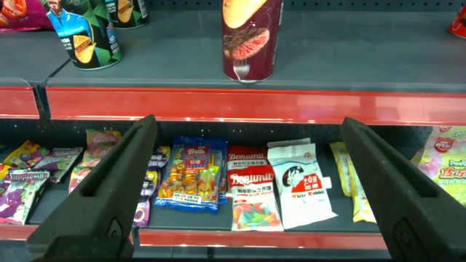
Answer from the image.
**Question:** Compared with the spot now at the image centre, does the white packet @ (306, 207) slip out of the picture earlier or later when the camera turns right?
**Answer:** later

**Question:** If you stood beside the camera facing the same way as the lens, which side is the white packet @ (306, 207) on, right or left?
**Answer:** right

